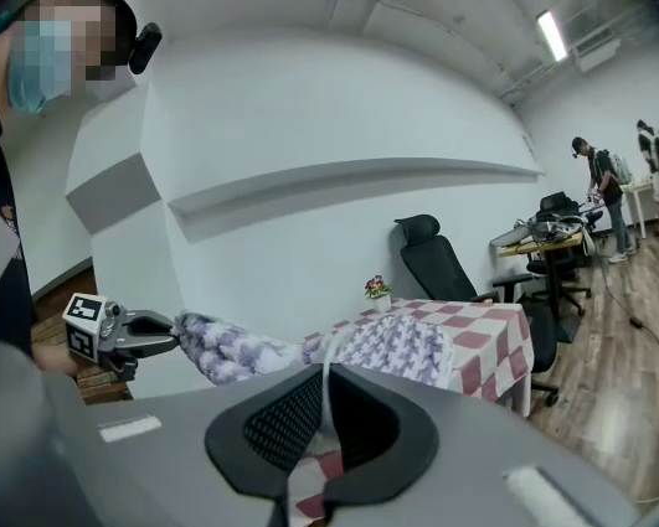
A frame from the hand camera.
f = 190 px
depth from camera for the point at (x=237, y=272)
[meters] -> Around 0.802 m
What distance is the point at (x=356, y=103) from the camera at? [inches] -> Around 36.9 in
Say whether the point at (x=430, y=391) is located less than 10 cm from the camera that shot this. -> Yes
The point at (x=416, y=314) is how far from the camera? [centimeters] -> Around 62.6 cm
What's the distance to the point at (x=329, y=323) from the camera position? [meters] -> Around 0.890 m
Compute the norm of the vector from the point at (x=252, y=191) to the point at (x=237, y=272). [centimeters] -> Around 39.0 cm
